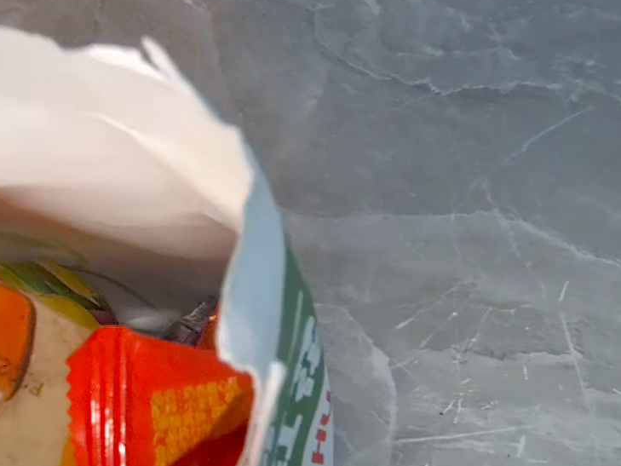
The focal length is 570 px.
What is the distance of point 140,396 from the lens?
0.334ft

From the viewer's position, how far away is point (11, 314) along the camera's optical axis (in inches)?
4.32

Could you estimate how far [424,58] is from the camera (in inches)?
16.03

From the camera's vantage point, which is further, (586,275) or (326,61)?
(326,61)

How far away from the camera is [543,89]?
0.39m

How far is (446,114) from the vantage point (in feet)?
1.28

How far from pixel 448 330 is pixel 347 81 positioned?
17.1 centimetres

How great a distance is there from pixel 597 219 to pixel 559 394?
95 millimetres

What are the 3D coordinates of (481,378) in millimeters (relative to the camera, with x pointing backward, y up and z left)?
(-335, -78, -93)

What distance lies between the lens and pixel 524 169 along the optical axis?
1.219ft

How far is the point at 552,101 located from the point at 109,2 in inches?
13.26

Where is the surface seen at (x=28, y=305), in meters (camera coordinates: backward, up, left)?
(-0.113, -0.014, 0.060)

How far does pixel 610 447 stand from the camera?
0.31 m

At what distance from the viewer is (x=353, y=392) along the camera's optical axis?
1.120 ft

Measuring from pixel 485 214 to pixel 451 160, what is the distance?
0.126 feet

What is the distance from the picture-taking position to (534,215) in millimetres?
361

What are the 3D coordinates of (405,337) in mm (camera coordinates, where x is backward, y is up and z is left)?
(-348, -60, -53)

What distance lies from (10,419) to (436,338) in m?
0.28

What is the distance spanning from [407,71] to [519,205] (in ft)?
0.36
